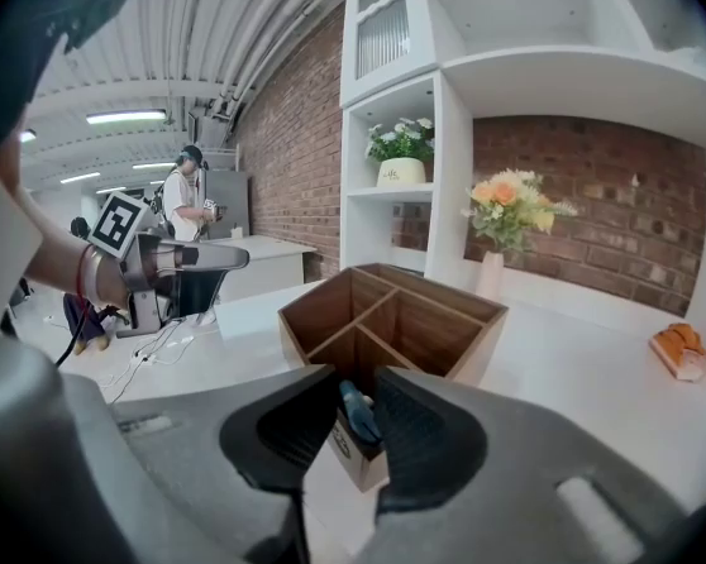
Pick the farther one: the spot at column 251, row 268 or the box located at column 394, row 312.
spot at column 251, row 268
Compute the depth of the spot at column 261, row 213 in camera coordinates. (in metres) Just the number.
1.906
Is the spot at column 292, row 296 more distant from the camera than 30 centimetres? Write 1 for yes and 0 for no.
1
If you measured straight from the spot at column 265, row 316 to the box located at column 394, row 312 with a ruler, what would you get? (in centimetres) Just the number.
27.6
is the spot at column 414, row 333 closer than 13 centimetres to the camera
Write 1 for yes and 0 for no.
0
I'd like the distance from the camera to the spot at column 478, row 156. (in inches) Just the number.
18.0
